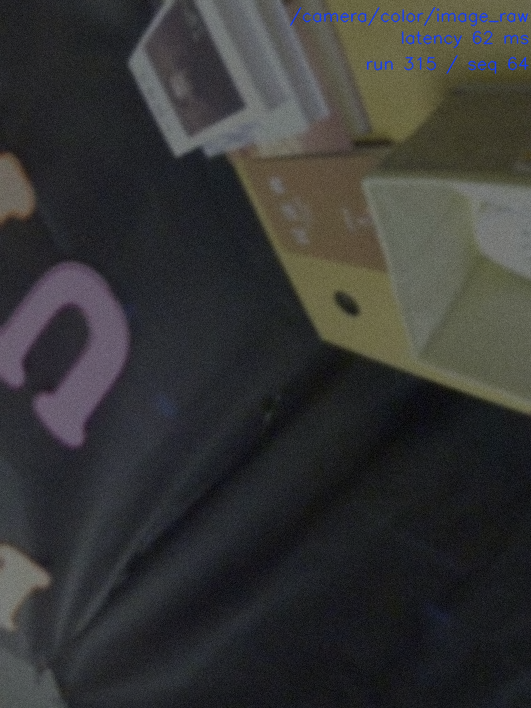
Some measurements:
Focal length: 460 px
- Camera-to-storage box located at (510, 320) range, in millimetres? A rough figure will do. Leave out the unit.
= 366
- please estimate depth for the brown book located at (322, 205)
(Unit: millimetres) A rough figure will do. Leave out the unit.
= 559
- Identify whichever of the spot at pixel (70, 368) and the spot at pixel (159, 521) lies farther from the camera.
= spot at pixel (159, 521)
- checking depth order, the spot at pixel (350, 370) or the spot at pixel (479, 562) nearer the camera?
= spot at pixel (479, 562)
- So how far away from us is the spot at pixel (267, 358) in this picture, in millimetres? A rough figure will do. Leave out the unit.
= 1110
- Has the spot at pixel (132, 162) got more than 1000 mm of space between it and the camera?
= No
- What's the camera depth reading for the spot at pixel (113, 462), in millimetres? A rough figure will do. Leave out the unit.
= 950
